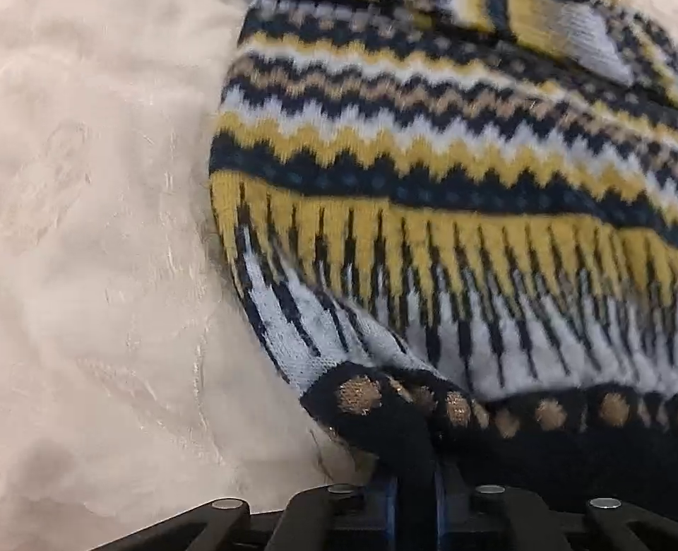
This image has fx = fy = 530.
What distance is the spot at pixel <587, 61> from the camera at? Round it. Answer: 0.31 metres
As seen in the photo, which lies farther from the camera: the spot at pixel <202, 215> or the spot at pixel <396, 452>? Answer: the spot at pixel <202, 215>
What's the extra depth of the spot at pixel <650, 87> beyond the sweater at pixel <496, 227>? Round it. Answer: 0.09 metres
Please compare the spot at pixel <625, 89> and the cream bedspread at pixel <37, 191> and say which is nearer to the camera. Answer: the cream bedspread at pixel <37, 191>
Where along the depth axis is the spot at pixel <146, 126>, counting from the camera? Round it. Answer: 0.22 metres
what depth is the spot at pixel <426, 496> at
Round it. Answer: 0.11 metres
